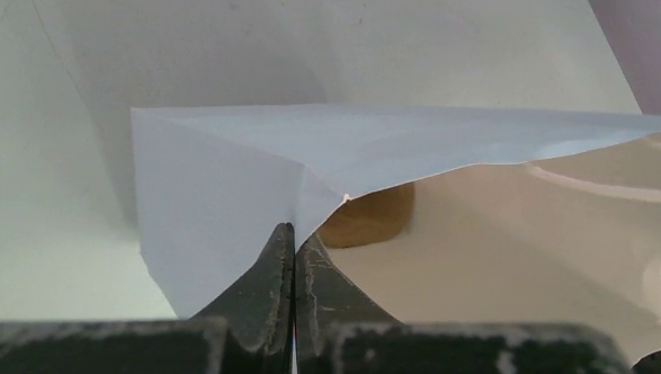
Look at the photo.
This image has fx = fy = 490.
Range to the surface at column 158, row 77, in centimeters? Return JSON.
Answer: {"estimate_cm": 41.8}
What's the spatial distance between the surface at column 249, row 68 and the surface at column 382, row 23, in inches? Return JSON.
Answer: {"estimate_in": 6.6}
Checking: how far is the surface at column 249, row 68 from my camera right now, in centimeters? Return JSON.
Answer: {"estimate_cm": 45.5}
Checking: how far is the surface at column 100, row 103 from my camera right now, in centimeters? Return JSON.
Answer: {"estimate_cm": 39.3}
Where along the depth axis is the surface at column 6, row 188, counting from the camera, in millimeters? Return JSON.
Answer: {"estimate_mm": 351}
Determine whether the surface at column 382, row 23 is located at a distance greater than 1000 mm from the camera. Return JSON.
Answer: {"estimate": false}
